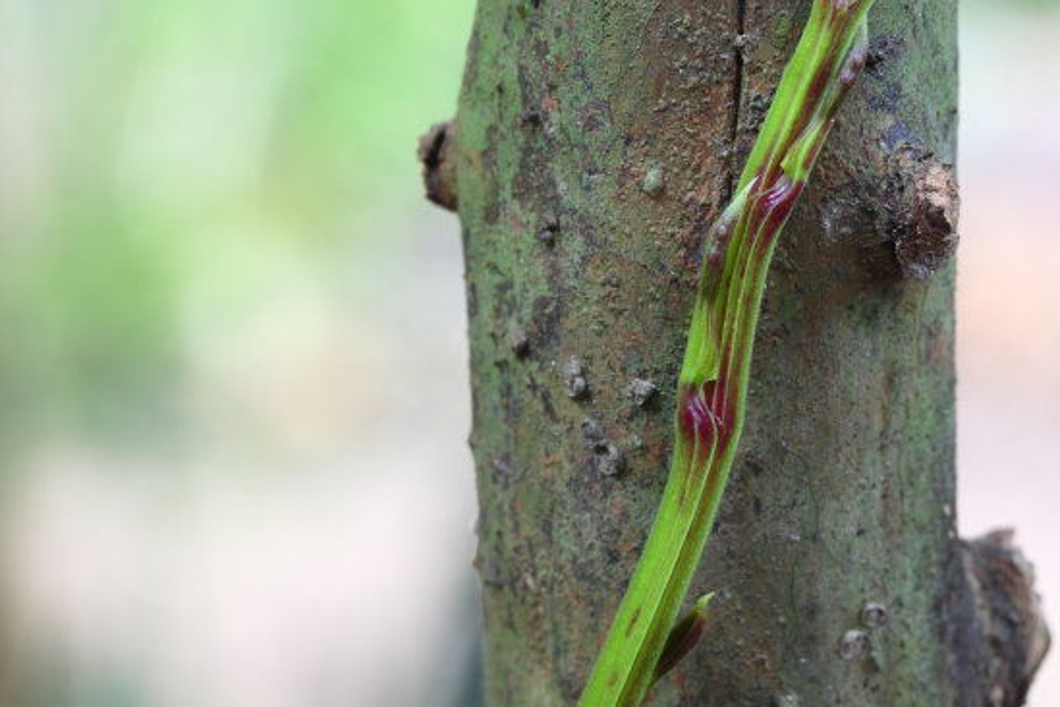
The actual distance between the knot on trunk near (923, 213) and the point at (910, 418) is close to 26 millimeters.
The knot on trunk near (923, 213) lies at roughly 174 millimeters from the camera.
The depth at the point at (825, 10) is 169 millimeters.
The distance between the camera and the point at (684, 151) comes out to 179 millimeters.
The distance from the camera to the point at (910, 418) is 189 millimeters.
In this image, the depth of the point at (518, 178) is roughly 189 millimeters.
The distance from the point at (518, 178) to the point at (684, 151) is 20 millimeters.
